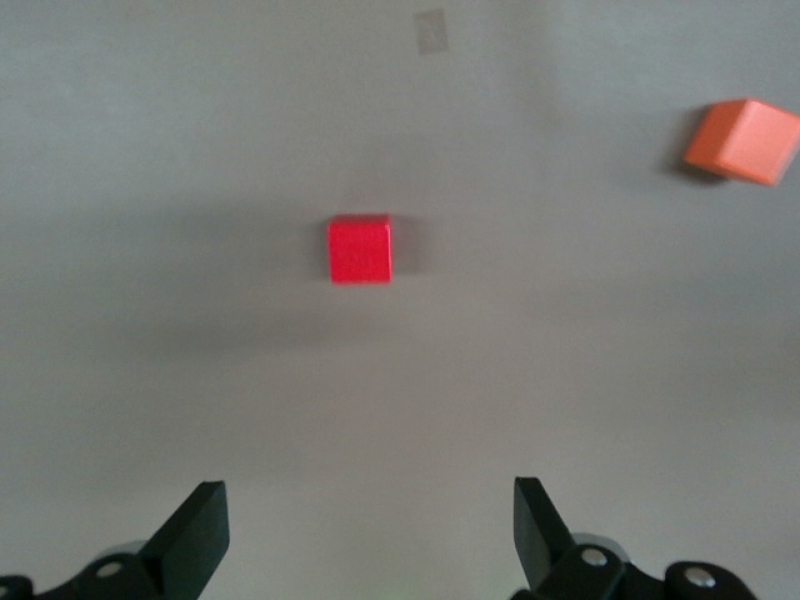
| required jaw opening for the red block at pixel (359, 238) | 1.9 inches. |
| the red block at pixel (359, 238) z-depth | 14.9 inches. |
